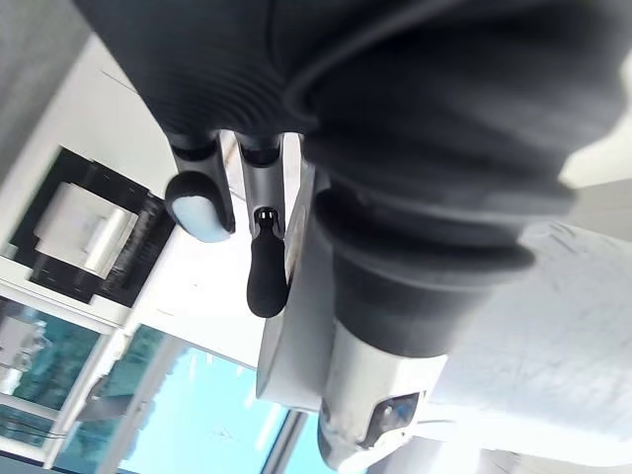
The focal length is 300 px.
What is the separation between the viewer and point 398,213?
6.0 cm

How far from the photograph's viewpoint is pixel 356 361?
0.273 ft

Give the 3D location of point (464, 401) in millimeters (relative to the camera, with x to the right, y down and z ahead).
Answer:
(49, 57, 105)

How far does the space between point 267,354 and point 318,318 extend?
0.04 meters

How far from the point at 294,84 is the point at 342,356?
7.2 cm

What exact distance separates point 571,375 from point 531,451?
0.04 meters

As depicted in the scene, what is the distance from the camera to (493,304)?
0.306 ft

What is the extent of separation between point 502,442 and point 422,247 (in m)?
0.11

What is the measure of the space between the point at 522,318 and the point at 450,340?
0.140 feet

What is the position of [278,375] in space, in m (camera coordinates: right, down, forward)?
(-0.019, 0.054, 0.121)

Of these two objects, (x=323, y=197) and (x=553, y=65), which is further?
(x=323, y=197)

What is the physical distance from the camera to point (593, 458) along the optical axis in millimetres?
114

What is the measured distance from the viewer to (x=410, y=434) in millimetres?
92

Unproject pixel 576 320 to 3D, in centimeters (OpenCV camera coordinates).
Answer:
(8.6, 2.8, 10.3)

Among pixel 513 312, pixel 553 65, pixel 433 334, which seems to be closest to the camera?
pixel 553 65

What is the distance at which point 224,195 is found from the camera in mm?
127

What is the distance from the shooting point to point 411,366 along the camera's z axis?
0.08 metres

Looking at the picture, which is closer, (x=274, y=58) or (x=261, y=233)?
(x=274, y=58)

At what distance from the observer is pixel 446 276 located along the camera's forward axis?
6.1cm

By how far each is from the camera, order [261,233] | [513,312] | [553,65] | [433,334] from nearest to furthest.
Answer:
1. [553,65]
2. [433,334]
3. [513,312]
4. [261,233]

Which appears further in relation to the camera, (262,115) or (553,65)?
(262,115)

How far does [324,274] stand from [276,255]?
4.1 centimetres

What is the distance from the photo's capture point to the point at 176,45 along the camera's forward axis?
0.205ft
